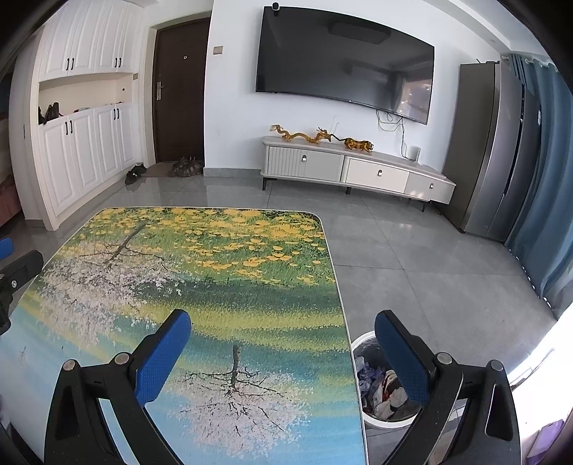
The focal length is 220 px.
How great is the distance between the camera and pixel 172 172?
2013 mm

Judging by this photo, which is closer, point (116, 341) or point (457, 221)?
point (116, 341)

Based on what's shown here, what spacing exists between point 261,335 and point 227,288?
0.087 meters

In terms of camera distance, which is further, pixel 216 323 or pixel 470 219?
pixel 470 219

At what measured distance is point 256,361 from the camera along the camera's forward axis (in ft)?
0.686

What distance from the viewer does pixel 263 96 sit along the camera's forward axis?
1523mm

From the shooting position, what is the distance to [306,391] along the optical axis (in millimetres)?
184

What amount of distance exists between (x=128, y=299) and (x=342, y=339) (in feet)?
0.950

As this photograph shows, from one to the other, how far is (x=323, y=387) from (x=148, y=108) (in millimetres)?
3109

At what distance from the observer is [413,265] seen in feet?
3.688

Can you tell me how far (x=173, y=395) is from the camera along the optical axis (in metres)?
0.163

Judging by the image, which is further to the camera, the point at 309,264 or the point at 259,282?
the point at 309,264

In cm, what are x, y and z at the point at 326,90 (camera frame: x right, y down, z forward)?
(35.3, -130.1, 143.7)

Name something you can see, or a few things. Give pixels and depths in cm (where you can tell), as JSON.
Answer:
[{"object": "white trash bin", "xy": [362, 346], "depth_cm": 46.1}, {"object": "grey fridge", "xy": [493, 150]}]

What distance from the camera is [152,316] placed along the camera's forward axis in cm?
23.7

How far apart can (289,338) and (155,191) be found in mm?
1936

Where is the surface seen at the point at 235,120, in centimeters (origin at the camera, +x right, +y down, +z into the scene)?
(-41.9, -113.1, 166.1)

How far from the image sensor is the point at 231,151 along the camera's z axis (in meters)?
1.840
